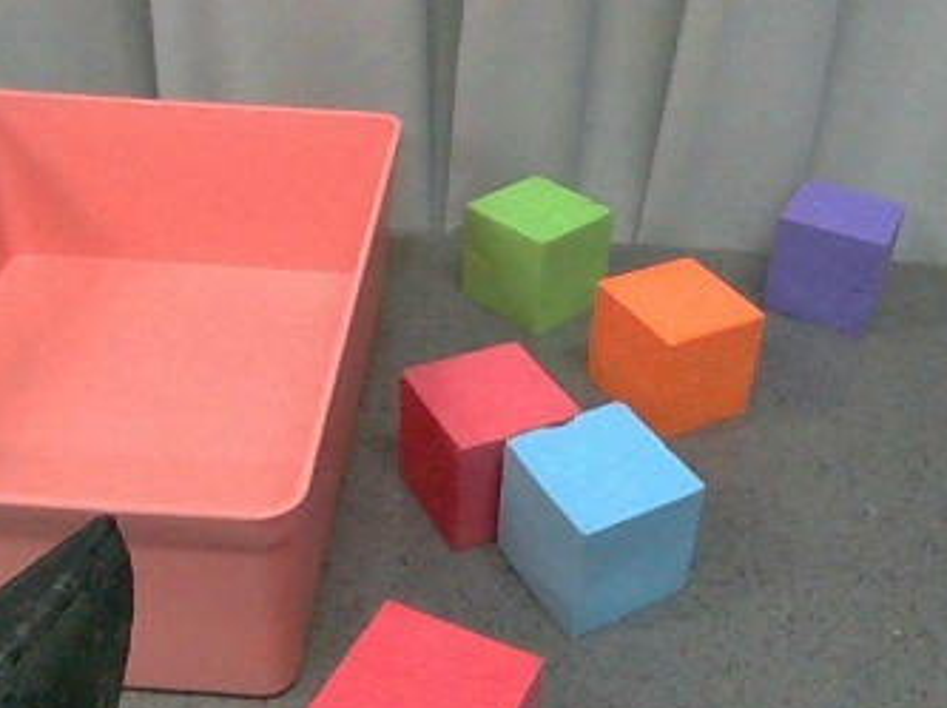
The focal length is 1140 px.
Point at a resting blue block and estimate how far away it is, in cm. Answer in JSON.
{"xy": [598, 501], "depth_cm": 43.0}
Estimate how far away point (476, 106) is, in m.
0.679
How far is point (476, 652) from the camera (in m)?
0.368
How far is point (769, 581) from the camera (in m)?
0.486
